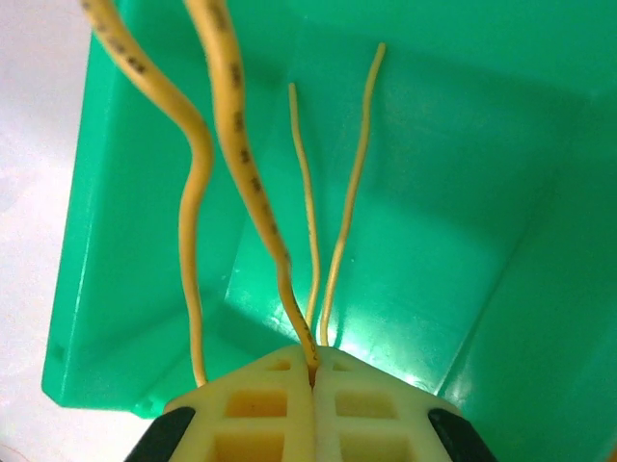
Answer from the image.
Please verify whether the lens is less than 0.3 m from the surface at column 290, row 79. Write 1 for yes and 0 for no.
1
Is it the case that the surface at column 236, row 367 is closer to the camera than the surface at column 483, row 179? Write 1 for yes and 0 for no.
0
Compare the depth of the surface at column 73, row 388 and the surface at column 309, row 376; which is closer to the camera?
The surface at column 309, row 376
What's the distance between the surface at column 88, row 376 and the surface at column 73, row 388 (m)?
0.004 m
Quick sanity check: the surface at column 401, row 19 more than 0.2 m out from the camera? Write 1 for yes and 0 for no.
0
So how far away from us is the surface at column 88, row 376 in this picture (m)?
0.110 m
